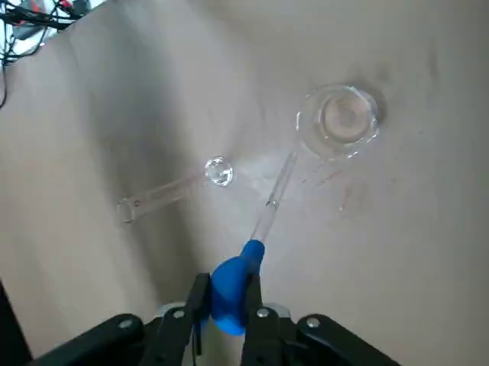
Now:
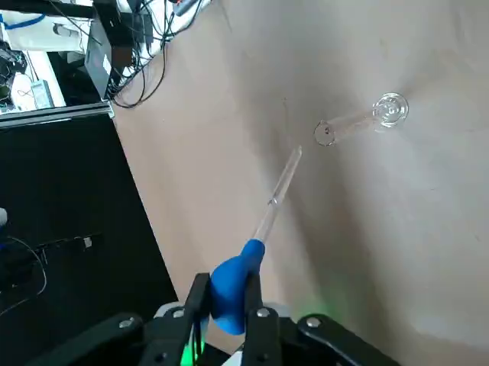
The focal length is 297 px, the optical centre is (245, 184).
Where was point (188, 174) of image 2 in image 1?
[37, 210]
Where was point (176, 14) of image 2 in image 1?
[18, 38]
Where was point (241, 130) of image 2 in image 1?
[91, 170]
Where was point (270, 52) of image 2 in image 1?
[117, 99]
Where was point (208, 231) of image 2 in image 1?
[61, 272]
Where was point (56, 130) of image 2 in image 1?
out of view
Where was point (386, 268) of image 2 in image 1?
hidden
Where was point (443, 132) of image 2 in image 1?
[258, 195]
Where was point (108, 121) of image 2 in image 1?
out of view
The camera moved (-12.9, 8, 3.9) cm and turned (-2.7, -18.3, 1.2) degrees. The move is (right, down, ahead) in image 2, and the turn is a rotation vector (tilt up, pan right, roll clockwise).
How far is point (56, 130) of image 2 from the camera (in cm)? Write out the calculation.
Match in image 1: out of view, so can't triangulate
Depth by eye ≈ 123.1 cm
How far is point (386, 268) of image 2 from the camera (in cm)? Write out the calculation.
Match in image 1: hidden, so can't triangulate
Depth by eye ≈ 63.2 cm
